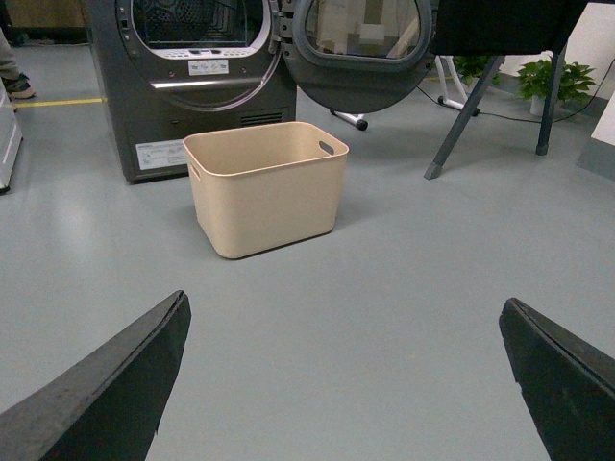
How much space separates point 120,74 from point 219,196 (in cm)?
51.7

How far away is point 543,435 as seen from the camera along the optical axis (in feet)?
0.283

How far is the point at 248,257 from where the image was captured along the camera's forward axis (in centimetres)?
97.3

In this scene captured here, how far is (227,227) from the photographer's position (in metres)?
0.904

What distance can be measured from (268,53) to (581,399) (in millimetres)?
1290

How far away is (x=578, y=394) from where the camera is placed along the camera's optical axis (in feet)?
0.247

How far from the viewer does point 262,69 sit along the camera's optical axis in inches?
47.68

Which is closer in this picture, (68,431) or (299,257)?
(68,431)

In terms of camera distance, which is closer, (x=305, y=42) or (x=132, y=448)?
(x=132, y=448)

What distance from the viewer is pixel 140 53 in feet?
3.462

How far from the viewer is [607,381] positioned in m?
0.070

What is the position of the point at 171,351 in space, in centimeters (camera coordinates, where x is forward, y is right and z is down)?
(8.9, -3.2, 2.7)

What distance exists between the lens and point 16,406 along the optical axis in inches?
2.42

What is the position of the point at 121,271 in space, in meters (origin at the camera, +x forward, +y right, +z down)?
(0.904, -0.439, 0.083)

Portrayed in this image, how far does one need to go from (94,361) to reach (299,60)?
4.053ft

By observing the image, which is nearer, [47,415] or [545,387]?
[47,415]

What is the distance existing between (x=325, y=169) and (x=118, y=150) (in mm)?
644
